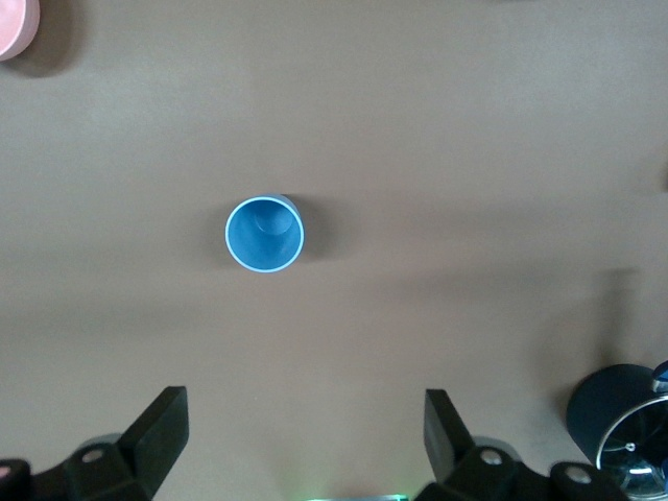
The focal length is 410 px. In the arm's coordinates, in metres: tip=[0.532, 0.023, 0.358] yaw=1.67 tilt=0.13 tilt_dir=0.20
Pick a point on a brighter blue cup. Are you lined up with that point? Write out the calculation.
Brighter blue cup: pixel (263, 229)
Where the gripper would land: (321, 229)
Gap right in the picture ≈ -0.073 m
Gap up in the picture ≈ 0.001 m
Picture right, in the arm's axes = (cos(yaw), sin(yaw)) = (cos(1.67), sin(1.67)) = (-0.099, 0.995)
Picture up, in the arm's axes = (-sin(yaw), cos(yaw)) = (-0.995, -0.099)
Move = gap right · picture right + gap up · picture up = -0.073 · (-0.099, 0.995) + 0.001 · (-0.995, -0.099) = (0.006, -0.073) m
New position = tip + move = (0.532, 0.023) + (0.006, -0.073) = (0.538, -0.050) m
Length of the move = √(0.006² + (-0.073)²) = 0.073 m
Lined up (within 0.02 m)? 0.073 ≥ 0.02, so no
